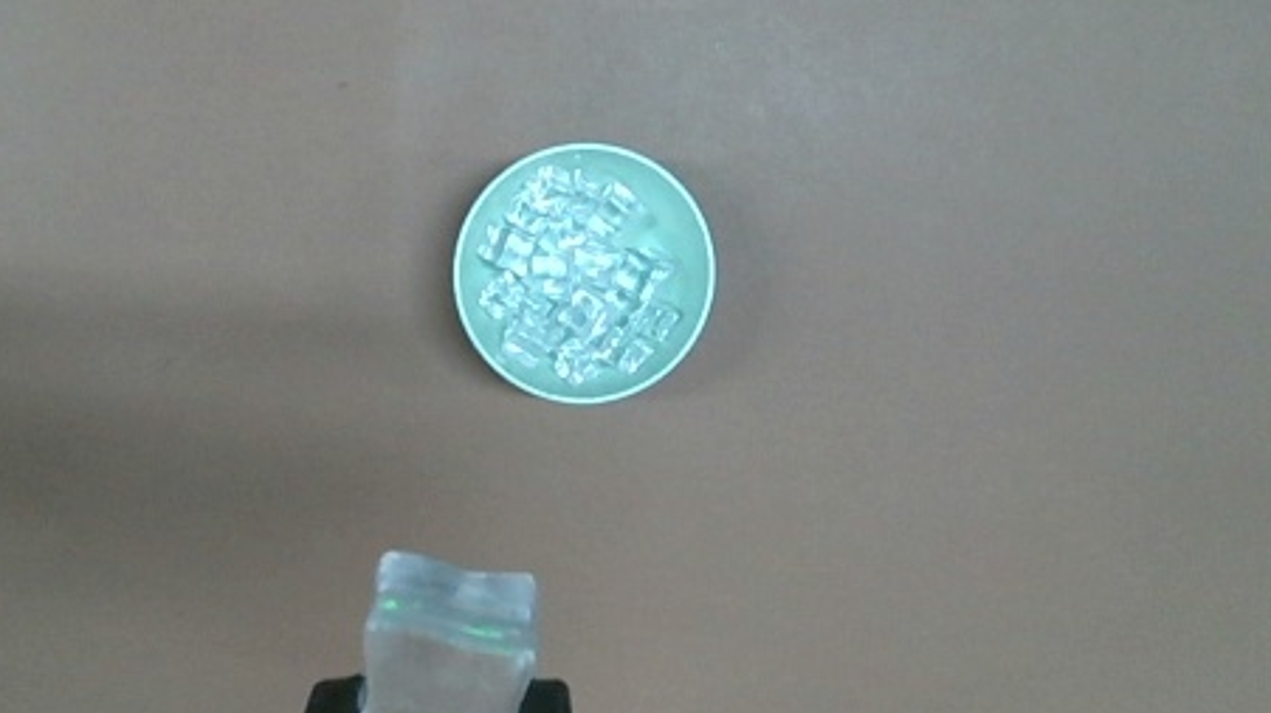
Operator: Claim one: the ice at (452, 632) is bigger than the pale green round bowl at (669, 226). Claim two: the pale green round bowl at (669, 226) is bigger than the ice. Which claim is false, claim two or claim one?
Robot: claim one
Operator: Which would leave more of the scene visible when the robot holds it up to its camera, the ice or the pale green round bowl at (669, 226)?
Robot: the ice
